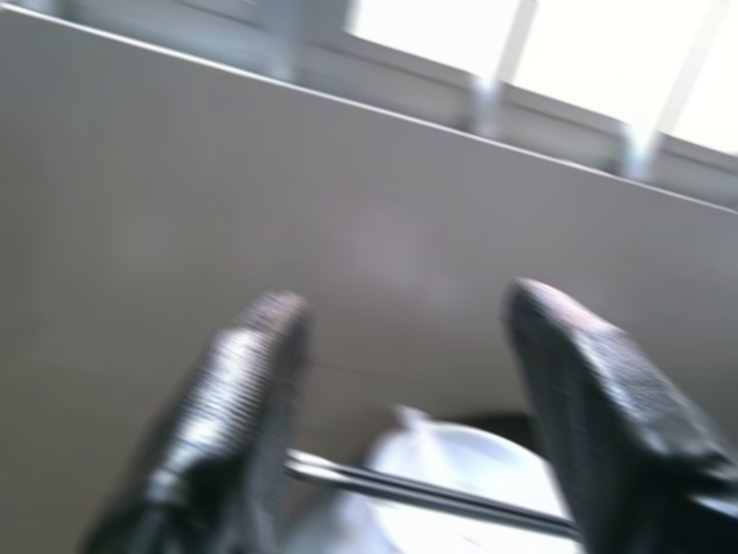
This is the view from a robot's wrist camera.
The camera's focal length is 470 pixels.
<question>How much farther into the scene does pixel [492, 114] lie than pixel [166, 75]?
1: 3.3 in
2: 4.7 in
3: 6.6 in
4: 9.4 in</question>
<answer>2</answer>
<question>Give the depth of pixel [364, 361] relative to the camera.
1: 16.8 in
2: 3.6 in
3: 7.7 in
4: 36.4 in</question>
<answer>1</answer>
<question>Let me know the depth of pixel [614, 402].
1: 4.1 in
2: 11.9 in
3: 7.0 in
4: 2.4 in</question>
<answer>4</answer>
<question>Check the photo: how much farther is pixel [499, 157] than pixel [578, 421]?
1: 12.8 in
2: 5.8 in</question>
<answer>1</answer>
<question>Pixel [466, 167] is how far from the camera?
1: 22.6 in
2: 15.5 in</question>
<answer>2</answer>
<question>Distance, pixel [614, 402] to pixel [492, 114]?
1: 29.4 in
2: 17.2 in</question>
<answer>2</answer>
